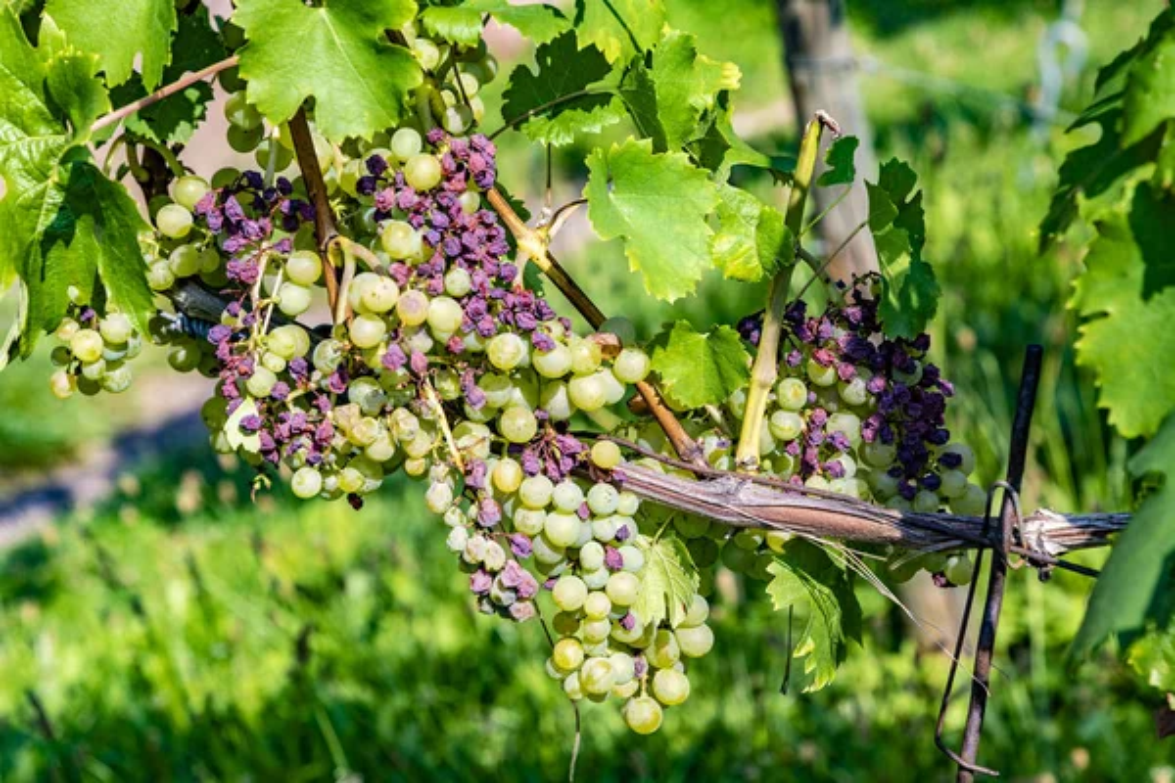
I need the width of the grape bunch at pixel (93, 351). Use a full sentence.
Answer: The estimated width of the grape bunch at pixel (93, 351) is 0.044 m.
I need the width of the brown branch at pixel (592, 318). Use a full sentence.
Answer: The estimated width of the brown branch at pixel (592, 318) is 0.007 m.
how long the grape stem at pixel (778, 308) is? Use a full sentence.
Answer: The true length of the grape stem at pixel (778, 308), not its pixel size, is 0.151 m.
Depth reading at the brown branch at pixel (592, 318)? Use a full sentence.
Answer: In this image, the depth of the brown branch at pixel (592, 318) is roughly 0.824 m.
